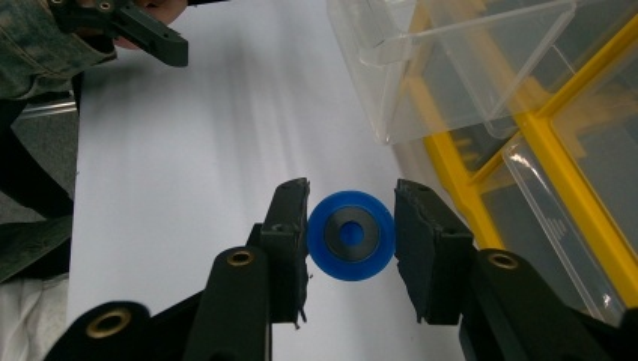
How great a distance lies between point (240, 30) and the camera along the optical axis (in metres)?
0.383

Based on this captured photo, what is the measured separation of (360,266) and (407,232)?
1.5 cm

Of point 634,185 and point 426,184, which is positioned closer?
point 634,185

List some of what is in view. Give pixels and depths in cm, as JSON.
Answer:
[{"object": "pulled-out drawer", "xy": [452, 68], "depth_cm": 13.3}, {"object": "blue round disc", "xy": [351, 233], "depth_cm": 8.8}]

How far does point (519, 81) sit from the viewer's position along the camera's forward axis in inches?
6.08

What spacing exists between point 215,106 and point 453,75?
0.260 m

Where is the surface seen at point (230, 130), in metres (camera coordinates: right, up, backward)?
(-0.087, 0.050, -0.326)

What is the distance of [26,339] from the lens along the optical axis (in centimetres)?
32.7

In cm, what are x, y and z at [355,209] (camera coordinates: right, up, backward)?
(1.0, -0.8, -8.9)

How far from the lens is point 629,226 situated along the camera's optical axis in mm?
155

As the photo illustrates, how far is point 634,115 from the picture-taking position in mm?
143

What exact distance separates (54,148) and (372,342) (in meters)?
1.235

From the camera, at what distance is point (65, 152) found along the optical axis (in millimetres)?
1053

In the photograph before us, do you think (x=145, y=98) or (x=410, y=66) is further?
(x=145, y=98)

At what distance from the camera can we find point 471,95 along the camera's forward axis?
0.512 feet

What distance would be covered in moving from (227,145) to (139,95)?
0.116 metres

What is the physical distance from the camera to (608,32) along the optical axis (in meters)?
0.134

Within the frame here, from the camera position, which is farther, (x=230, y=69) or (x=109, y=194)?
(x=230, y=69)
